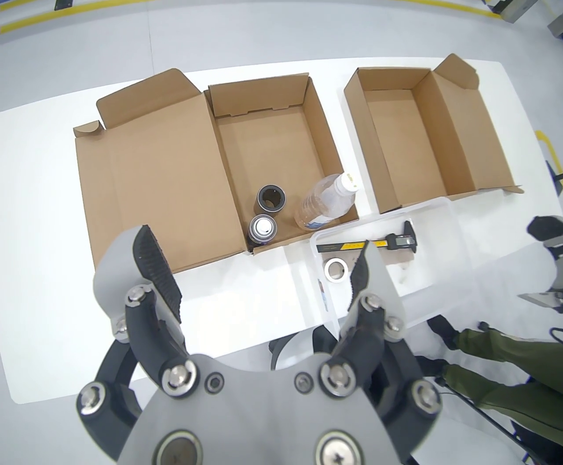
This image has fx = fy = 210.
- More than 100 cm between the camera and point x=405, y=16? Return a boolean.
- True
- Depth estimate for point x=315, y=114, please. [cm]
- Approximately 43.7 cm.
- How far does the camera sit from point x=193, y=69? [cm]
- Approximately 131.6 cm.
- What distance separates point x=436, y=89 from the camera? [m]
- Approximately 0.471 m.
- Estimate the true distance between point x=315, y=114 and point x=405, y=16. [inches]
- Approximately 97.0 in.
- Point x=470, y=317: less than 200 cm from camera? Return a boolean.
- True
